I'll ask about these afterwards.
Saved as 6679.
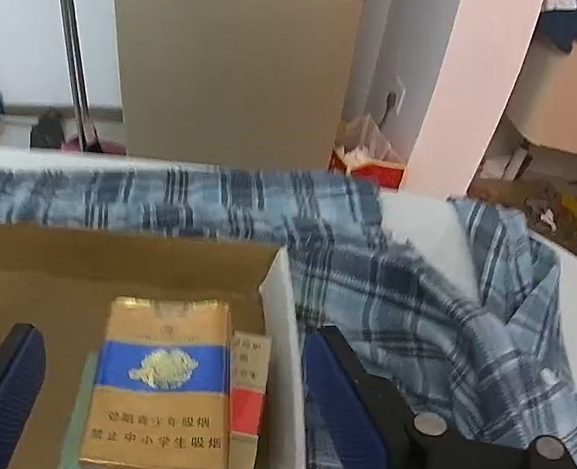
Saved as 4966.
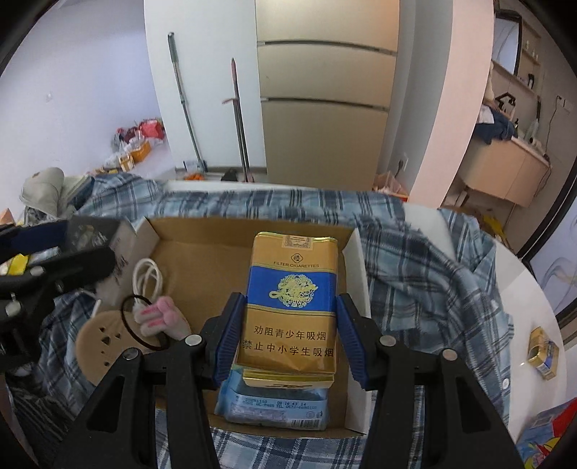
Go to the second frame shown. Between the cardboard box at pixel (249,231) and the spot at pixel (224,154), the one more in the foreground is the cardboard box at pixel (249,231).
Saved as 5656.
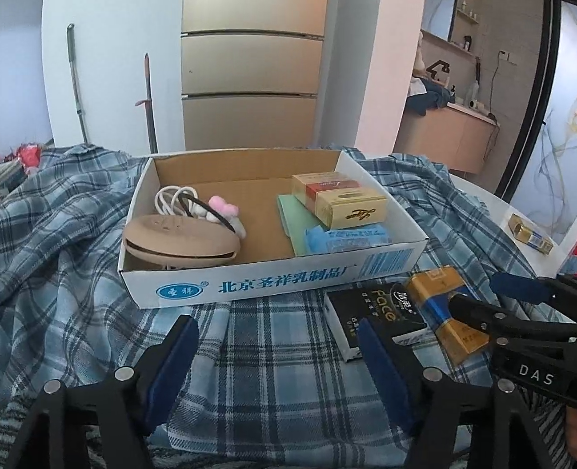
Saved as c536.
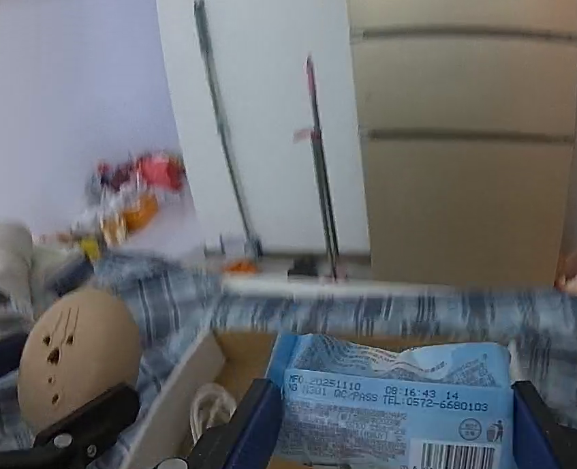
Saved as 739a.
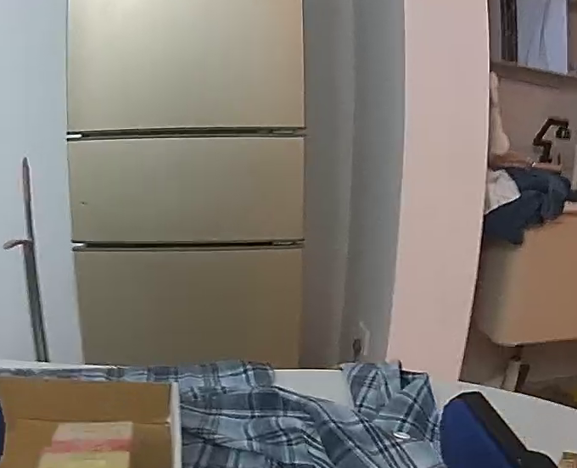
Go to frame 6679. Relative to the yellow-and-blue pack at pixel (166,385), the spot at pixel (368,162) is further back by 43.2 inches.
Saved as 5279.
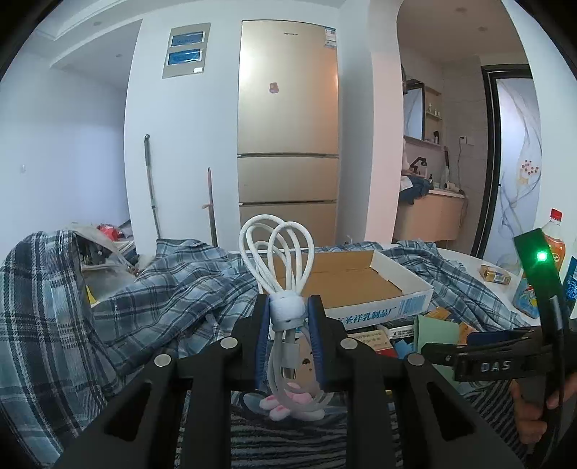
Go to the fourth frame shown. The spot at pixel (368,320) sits 14.4 inches from the camera.
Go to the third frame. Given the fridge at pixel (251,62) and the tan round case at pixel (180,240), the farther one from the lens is the fridge.
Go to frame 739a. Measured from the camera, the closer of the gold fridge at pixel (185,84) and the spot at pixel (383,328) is the gold fridge at pixel (185,84).
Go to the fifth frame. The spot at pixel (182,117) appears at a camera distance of 42.5 inches.
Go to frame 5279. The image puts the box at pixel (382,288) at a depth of 14.3 inches.
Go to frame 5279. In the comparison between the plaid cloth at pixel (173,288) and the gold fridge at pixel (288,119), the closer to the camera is the plaid cloth.
